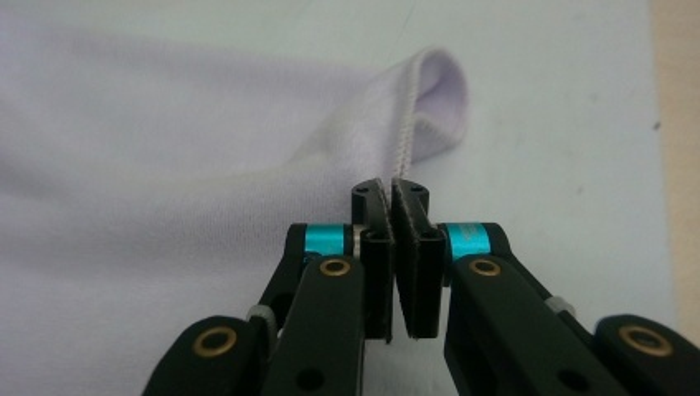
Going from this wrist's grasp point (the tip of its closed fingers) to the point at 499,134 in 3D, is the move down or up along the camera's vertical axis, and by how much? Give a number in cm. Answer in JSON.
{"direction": "up", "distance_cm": 3.4}

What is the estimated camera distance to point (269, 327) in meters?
0.065

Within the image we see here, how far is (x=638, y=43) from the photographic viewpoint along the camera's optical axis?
0.178 meters

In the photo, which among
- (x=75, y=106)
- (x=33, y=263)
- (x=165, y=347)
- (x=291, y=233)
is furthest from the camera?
(x=75, y=106)

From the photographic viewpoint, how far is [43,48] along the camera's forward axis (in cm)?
23.1

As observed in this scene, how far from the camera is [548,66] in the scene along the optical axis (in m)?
0.177

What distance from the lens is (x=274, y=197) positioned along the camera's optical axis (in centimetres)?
13.6

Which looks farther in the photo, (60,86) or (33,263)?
(60,86)

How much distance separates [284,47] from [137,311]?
164 millimetres

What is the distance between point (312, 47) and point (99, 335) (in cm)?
17.7

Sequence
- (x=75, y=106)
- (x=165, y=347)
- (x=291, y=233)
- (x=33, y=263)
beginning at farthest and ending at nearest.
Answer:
(x=75, y=106), (x=33, y=263), (x=165, y=347), (x=291, y=233)

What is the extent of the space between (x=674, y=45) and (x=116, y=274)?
0.271 metres

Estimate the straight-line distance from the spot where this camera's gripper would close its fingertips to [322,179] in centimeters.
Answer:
3.3

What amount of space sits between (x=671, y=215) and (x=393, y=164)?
0.101 metres

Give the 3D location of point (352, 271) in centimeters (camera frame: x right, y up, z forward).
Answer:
(0.1, -1.4, 7.0)

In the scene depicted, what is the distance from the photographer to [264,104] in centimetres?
18.5

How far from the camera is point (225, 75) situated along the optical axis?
0.200m

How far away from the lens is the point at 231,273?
0.416 ft

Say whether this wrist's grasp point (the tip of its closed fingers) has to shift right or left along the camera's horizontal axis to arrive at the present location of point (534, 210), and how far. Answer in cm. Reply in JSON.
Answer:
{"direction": "right", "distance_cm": 6.1}

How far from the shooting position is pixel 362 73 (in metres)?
0.189

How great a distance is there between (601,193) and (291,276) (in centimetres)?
12.4

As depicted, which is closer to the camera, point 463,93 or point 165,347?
point 165,347

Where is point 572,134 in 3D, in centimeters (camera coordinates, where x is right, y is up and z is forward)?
(9.5, 2.7, 15.2)

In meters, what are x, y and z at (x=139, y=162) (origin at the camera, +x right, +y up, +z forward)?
(-0.104, 0.017, 0.177)

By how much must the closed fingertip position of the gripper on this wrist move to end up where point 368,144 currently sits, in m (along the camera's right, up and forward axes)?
(-0.001, 0.027, 0.027)

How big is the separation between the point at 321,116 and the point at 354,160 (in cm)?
5.0
